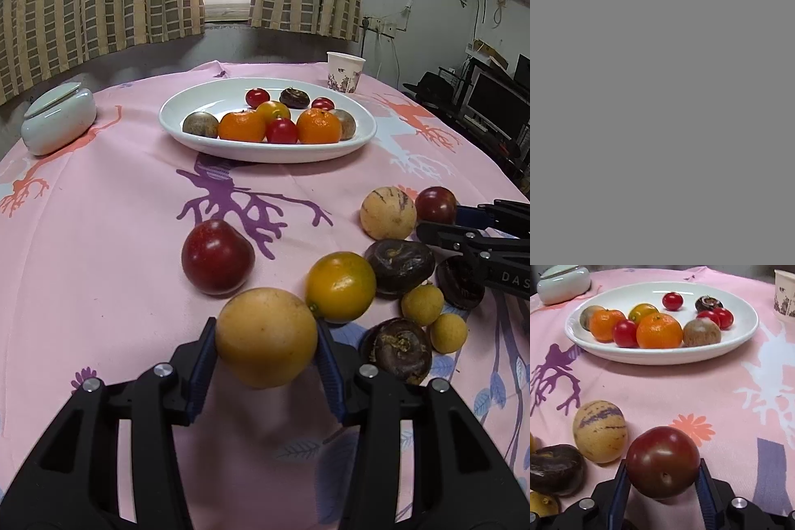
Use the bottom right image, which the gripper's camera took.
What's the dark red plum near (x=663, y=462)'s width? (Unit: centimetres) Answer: Around 3.9 cm across.
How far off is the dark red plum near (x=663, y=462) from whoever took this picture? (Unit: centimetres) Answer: The camera is 9.7 cm from the dark red plum near (x=663, y=462).
